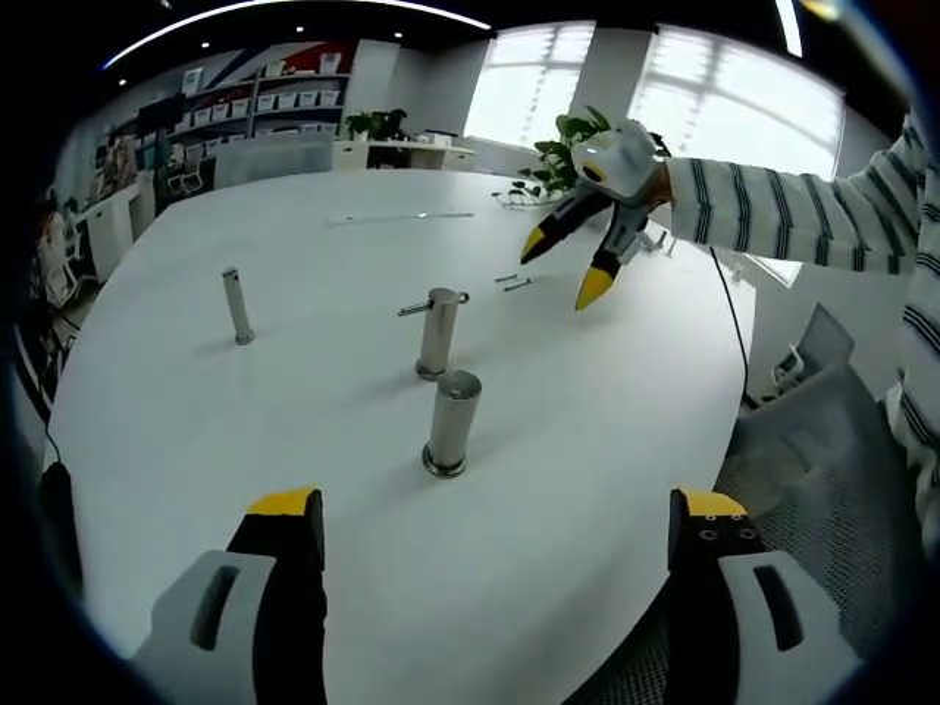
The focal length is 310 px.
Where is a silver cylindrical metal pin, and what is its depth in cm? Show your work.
Position in the image: (458, 388)
Edge pixels: (433, 420), (469, 428)
Size in the image = √((469 - 433)² + (428 - 420)²) = 37 px
True size ≈ 1.7 cm
Distance = focal length × true size / size in the image = 310 × 1.7 / 37 = 14.2 cm
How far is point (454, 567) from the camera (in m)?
0.128
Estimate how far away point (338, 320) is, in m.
0.246
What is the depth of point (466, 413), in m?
0.137
